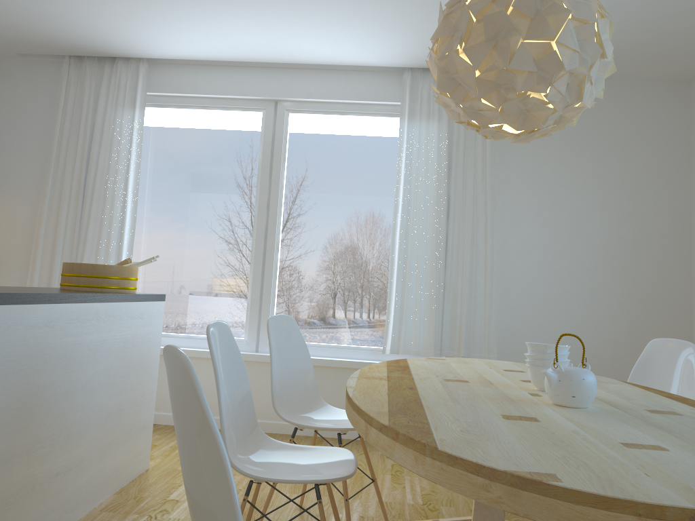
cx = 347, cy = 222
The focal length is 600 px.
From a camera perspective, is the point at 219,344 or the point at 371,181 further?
the point at 371,181

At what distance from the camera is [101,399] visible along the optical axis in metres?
2.68

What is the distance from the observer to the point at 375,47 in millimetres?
4116

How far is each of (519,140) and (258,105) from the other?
2.89 metres

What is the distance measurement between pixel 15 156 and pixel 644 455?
477 cm

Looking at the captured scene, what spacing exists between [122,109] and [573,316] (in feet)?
12.0

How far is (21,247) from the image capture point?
14.9 ft

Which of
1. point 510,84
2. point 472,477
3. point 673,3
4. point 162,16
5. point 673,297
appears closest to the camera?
point 472,477

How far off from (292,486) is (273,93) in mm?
2781

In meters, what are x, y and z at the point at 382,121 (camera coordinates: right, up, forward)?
(0.27, 0.77, 4.60)

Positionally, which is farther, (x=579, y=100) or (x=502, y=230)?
(x=502, y=230)

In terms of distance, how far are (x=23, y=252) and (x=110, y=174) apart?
0.91 metres

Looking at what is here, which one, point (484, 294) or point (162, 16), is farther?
point (484, 294)

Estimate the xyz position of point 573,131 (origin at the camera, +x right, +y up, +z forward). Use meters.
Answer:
(1.66, 0.67, 4.41)

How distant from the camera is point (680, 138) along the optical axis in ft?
14.3

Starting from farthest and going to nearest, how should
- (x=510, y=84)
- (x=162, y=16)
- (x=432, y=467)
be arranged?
(x=162, y=16), (x=510, y=84), (x=432, y=467)

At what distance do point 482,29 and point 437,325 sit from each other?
2630 mm

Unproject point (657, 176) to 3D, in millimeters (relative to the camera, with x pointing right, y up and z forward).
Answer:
(2233, 336, 4329)

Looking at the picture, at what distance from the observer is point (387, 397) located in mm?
1734

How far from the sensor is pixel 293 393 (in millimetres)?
2739

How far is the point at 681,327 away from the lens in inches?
165

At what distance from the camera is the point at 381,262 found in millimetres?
4471

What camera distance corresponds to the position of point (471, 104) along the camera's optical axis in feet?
6.66
